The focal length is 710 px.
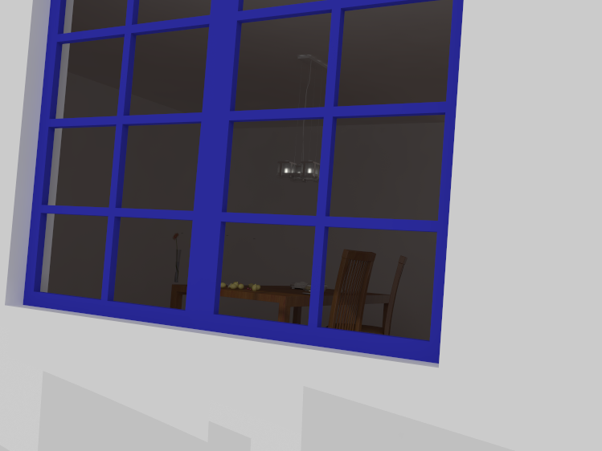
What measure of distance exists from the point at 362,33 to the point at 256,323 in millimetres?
2994

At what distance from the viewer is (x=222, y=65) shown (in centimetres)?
240

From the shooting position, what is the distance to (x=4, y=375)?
2.66 meters

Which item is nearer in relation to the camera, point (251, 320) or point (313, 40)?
point (251, 320)

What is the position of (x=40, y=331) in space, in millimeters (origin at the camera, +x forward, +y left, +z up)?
(2589, 950, -386)

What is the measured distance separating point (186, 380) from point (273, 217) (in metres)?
0.59

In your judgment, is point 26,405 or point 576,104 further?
point 26,405

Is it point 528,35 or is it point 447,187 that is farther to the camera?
point 447,187

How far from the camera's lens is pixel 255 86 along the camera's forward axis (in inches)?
252

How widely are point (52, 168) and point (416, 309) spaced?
200 inches

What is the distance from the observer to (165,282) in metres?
7.69

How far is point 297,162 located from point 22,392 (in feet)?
18.9

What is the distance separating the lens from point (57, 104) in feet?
9.44

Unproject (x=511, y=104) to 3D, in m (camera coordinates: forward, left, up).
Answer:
(1.84, -0.54, 0.31)

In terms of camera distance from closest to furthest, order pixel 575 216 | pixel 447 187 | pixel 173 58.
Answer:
pixel 575 216 < pixel 447 187 < pixel 173 58

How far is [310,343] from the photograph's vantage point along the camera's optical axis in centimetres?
215

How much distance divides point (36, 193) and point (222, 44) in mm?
983

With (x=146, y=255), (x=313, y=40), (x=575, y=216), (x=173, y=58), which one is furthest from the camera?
(x=146, y=255)

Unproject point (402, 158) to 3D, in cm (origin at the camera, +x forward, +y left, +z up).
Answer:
(753, -107, 71)

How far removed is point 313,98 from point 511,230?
199 inches

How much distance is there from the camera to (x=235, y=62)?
2384 mm

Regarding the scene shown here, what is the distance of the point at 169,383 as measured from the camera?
2.29 m

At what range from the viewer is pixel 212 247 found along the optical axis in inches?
92.7
